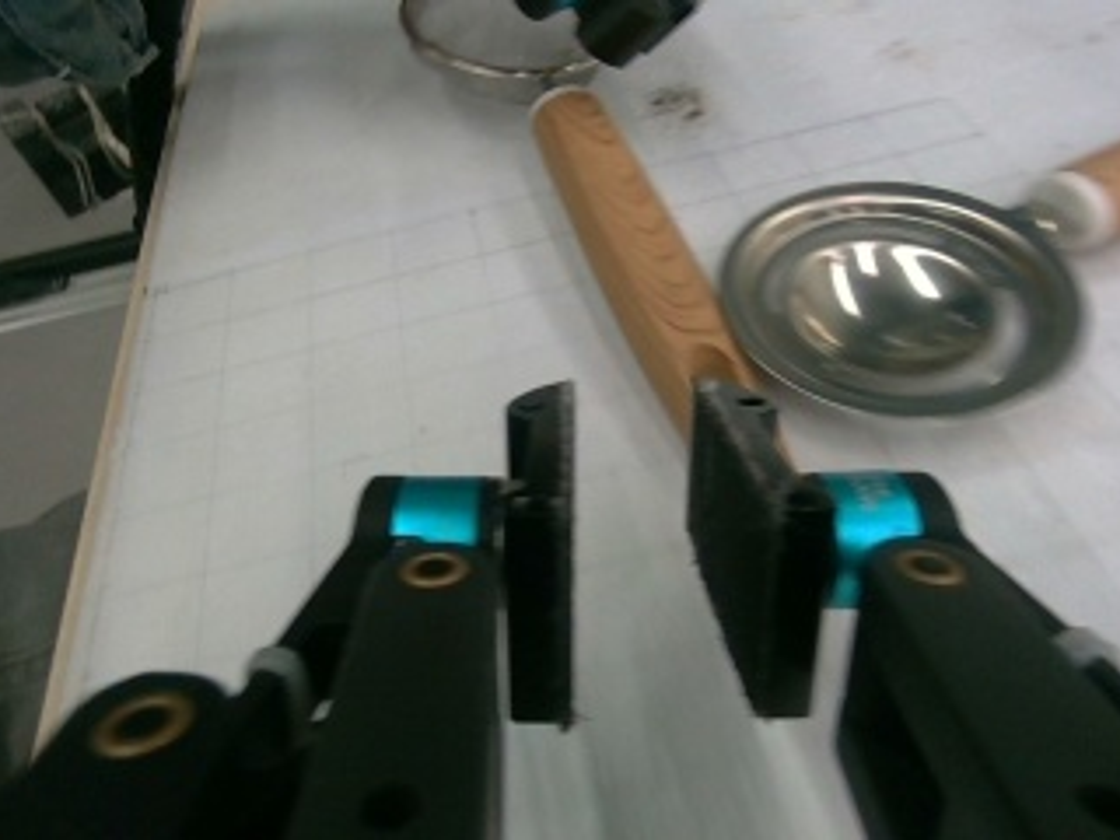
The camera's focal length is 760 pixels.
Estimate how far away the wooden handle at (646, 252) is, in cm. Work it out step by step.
True size ≈ 2.1 cm
Edge pixels: (599, 276), (681, 235)
Size in pixels = √((681 − 599)² + (276 − 235)²) = 92 px
Depth = focal length × true size ÷ size in pixels = 760 × 2.1 ÷ 92 = 17.3 cm
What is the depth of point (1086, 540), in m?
0.136
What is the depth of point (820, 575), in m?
0.075
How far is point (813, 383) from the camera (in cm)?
14.9
